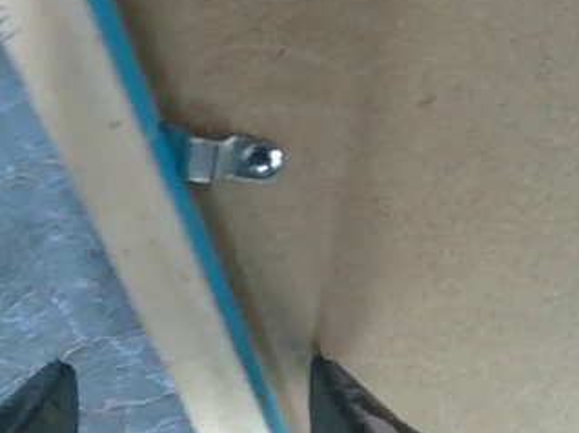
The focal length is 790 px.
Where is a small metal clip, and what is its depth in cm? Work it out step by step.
Location: (244, 159)
Edge pixels: (181, 154), (281, 166)
Size in pixels = sqrt((281 - 181)^2 + (166 - 154)^2) = 101 px
Physical size: about 1.7 cm
Distance = focal length * physical size / size in pixels = 790 * 1.7 / 101 = 13.3 cm
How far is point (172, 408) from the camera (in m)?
0.180
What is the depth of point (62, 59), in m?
0.129
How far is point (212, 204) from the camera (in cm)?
14.3
